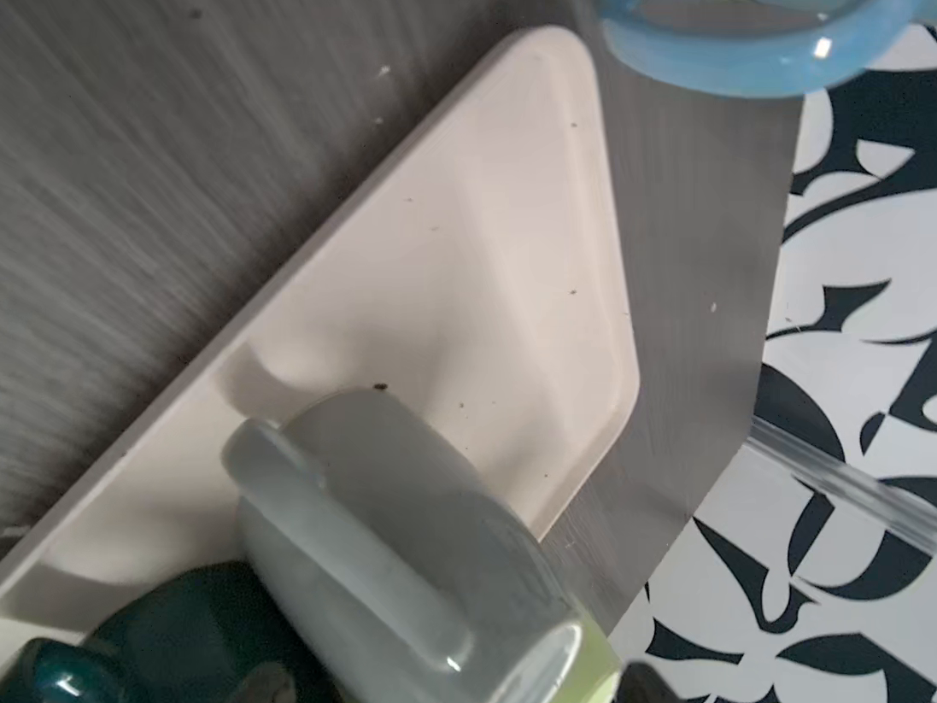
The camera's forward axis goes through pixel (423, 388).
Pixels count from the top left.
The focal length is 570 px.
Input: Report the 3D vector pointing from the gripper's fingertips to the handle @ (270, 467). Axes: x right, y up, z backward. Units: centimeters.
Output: (-4.7, 2.7, -5.9)
